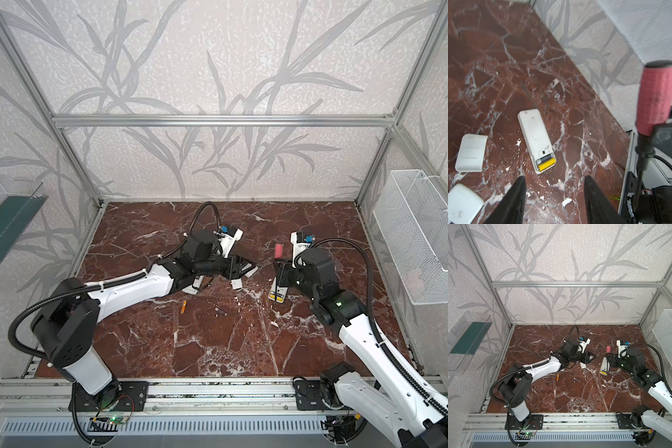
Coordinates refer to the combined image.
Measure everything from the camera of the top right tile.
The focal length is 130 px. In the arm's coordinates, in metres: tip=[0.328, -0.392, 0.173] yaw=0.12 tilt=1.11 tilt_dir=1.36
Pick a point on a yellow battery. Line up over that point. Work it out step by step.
Yellow battery: pixel (546, 163)
Where the gripper would land: (498, 190)
Error right in the picture ≈ 0.087 m
Error up in the picture ≈ 0.045 m
Picture right, in the arm's axes = (cos(yaw), sin(yaw)) = (cos(0.12), sin(0.12)) = (0.993, 0.120)
Picture up, in the arm's axes = (-sin(yaw), cos(yaw)) = (-0.120, 0.993)
Move = error right × picture right + error up × picture up = 0.087 × (0.993, 0.120) + 0.045 × (-0.120, 0.993) = (0.081, 0.055) m
Goal = tip + move = (0.328, -0.392) + (0.081, 0.055) = (0.409, -0.337) m
Length of the move = √(0.081² + 0.055²) = 0.098 m
Lined up before moving (within 0.02 m)? 0.098 ≥ 0.02, so no
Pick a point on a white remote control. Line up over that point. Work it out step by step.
White remote control: pixel (534, 135)
Where the gripper would land: (498, 190)
Error right in the picture ≈ 0.051 m
Error up in the picture ≈ 0.096 m
Picture right, in the arm's axes = (cos(yaw), sin(yaw)) = (cos(0.12), sin(0.12)) = (0.993, 0.120)
Picture up, in the arm's axes = (-sin(yaw), cos(yaw)) = (-0.120, 0.993)
Move = error right × picture right + error up × picture up = 0.051 × (0.993, 0.120) + 0.096 × (-0.120, 0.993) = (0.039, 0.101) m
Goal = tip + move = (0.328, -0.392) + (0.039, 0.101) = (0.367, -0.291) m
Length of the move = √(0.039² + 0.101²) = 0.108 m
Lined up before moving (within 0.02 m)? 0.108 ≥ 0.02, so no
